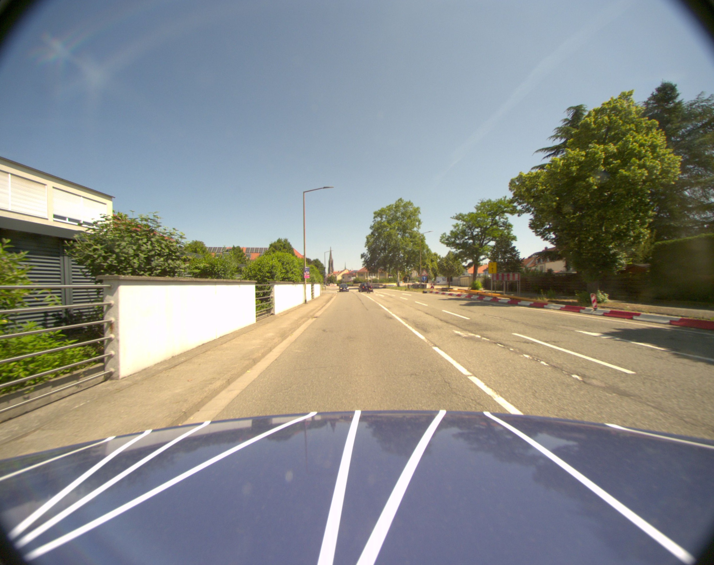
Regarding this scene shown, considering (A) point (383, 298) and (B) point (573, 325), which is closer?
(B) point (573, 325)

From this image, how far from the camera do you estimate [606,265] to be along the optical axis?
14799 mm

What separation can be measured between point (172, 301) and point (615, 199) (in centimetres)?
2021

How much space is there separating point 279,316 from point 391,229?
162 feet

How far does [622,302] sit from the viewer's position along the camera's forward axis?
581 inches

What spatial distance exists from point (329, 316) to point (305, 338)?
5036 mm

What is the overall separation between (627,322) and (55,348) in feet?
47.0

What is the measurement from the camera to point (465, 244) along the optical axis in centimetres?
3627

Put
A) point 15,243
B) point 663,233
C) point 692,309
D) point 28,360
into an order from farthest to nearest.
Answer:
point 663,233, point 692,309, point 15,243, point 28,360

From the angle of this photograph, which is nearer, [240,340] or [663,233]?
[240,340]

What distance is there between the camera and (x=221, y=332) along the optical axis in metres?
6.94

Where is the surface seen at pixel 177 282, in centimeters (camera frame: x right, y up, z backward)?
(-395, 7, -547)

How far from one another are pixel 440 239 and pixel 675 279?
2570cm

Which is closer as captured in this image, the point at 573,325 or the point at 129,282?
the point at 129,282

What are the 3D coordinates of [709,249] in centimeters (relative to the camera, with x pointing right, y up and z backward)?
(1733, 176, -1238)

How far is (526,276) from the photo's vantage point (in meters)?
29.4

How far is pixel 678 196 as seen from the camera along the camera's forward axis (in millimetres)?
20680

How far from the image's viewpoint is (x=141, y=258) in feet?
15.6

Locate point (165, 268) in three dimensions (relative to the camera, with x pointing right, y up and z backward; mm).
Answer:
(-3994, 360, -5195)

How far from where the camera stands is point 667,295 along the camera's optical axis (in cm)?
1429

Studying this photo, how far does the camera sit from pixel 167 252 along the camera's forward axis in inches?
215

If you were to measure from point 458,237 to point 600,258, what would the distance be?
2279cm

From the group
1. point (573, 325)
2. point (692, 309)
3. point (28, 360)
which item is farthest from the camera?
point (692, 309)
